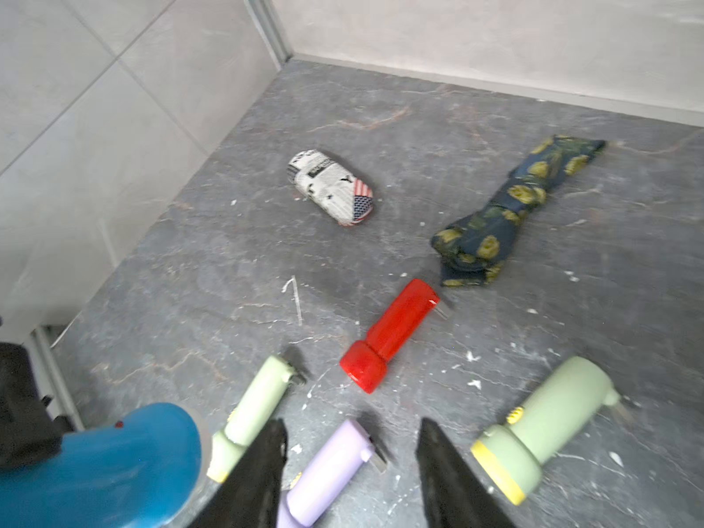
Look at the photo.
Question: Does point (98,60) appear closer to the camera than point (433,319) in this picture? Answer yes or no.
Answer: no

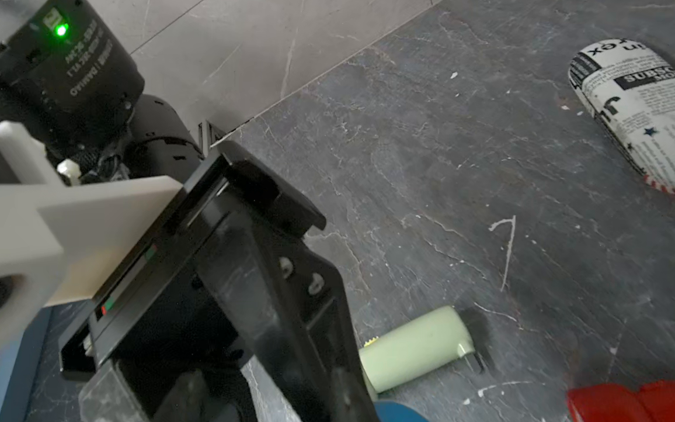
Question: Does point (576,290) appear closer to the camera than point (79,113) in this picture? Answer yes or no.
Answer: no

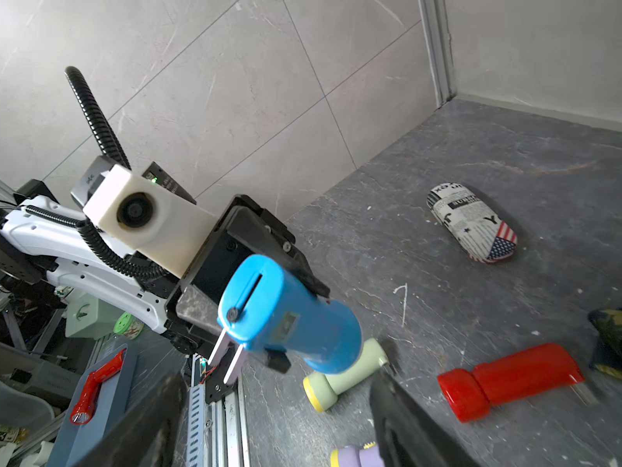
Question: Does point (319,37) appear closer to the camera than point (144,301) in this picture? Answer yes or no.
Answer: no

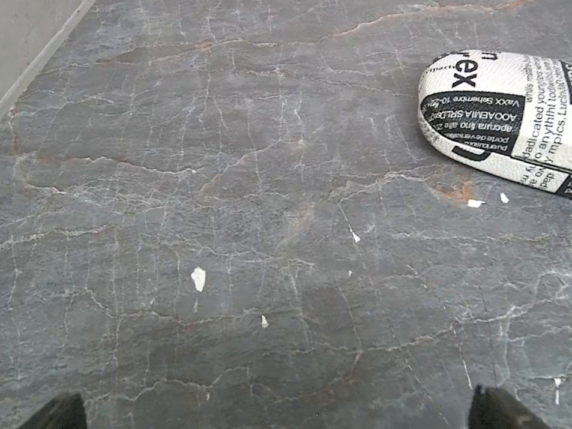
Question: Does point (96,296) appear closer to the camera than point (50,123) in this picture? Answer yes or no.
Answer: yes

